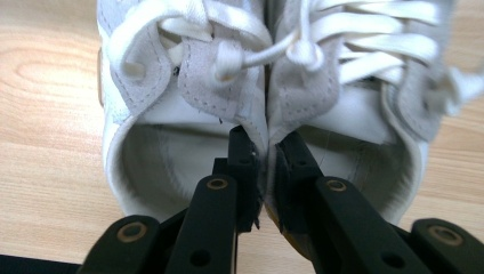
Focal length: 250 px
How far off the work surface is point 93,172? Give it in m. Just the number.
0.000

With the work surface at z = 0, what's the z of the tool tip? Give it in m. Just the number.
0.039

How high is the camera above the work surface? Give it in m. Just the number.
0.145

